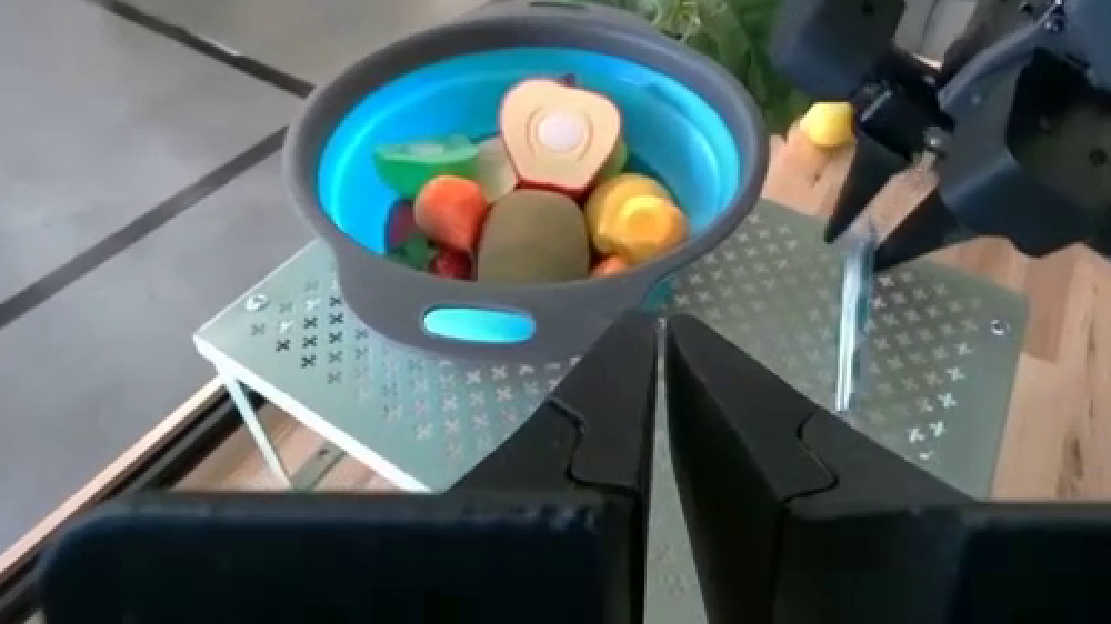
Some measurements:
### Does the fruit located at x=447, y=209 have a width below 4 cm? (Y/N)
Y.

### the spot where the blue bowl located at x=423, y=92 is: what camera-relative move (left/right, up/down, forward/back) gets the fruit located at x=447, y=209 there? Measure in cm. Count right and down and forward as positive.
[-2.3, -6.0, +5.4]

